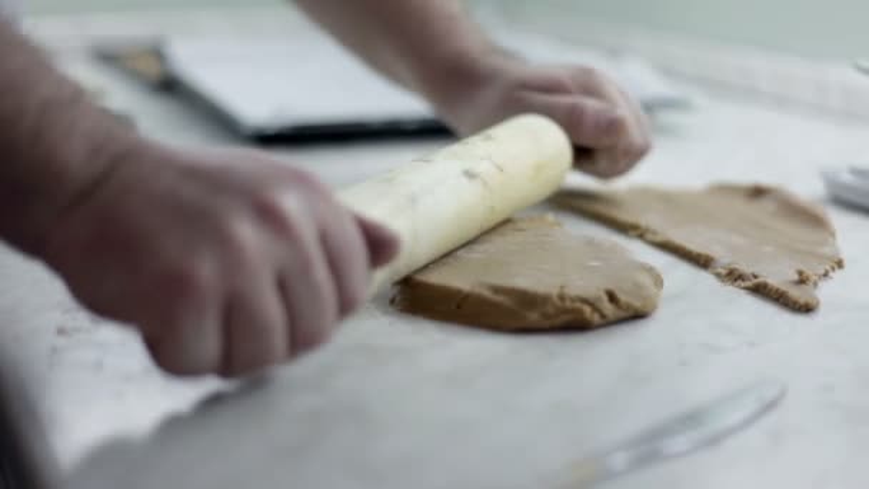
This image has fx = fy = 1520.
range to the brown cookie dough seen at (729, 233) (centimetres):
98.9
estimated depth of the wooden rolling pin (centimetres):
88.5
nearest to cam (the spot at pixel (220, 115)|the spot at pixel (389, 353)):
spot at pixel (389, 353)
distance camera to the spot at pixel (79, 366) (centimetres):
78.4
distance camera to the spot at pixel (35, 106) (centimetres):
69.3
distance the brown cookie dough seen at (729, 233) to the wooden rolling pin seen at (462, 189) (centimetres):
20.5
